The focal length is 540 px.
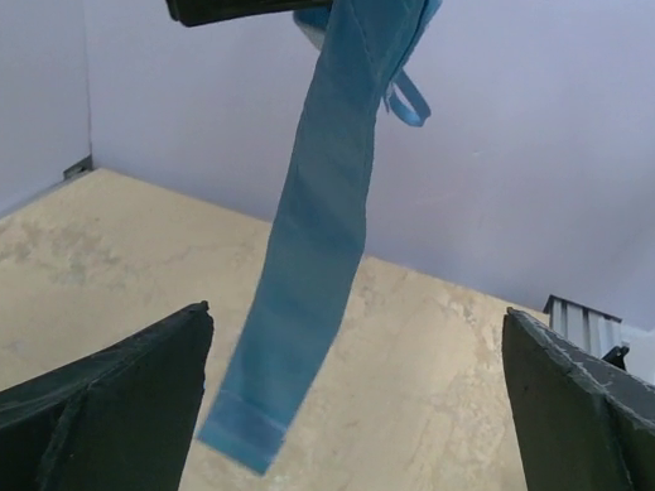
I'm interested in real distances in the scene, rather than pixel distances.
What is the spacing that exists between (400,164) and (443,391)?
302mm

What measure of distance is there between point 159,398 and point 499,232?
65.3 cm

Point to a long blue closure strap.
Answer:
(316, 242)

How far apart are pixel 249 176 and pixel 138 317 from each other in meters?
0.285

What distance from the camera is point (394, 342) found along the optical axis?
633 mm

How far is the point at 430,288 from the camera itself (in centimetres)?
72.7

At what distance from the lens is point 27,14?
71.3cm

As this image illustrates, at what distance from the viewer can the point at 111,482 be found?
0.324ft

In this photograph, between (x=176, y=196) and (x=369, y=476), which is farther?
(x=176, y=196)

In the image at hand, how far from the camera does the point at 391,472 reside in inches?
19.37

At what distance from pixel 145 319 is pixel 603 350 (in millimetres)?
551

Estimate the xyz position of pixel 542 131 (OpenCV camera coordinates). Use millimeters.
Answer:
(260, -137, 629)

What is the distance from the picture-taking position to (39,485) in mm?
79

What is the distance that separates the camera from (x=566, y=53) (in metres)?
0.579

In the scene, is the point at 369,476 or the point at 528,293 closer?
the point at 369,476

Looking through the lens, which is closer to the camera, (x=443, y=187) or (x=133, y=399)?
(x=133, y=399)

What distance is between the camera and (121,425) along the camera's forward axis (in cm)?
10.2

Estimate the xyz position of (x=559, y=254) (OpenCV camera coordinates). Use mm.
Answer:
(310, 12, 694)
